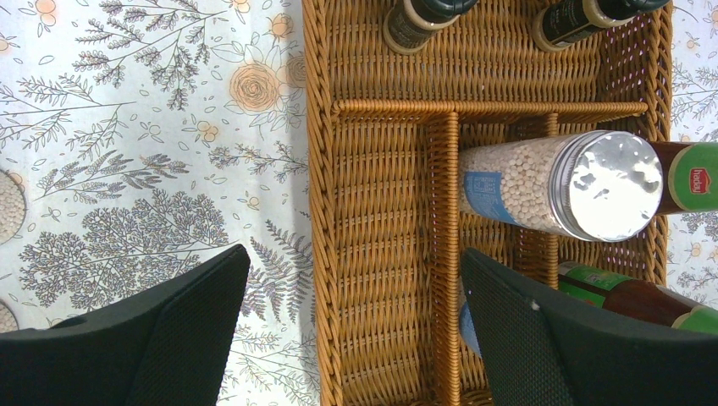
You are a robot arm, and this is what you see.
(1) How far must you still advance to be level with the sauce bottle at pixel (689, 158)? (in meters) Leave out the unit.
Solution: 0.069
(2) From the camera, how far is the wicker tray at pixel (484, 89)? (in meters) Leave out the unit.
Solution: 0.323
(3) What's the left-right separation from the fingertips to the sauce bottle at pixel (689, 158)? (in meters) Leave out the unit. Positive means left.
Solution: -0.186
(4) Test item: indicate whether the wicker tray is located left or right of the gripper.
Solution: right
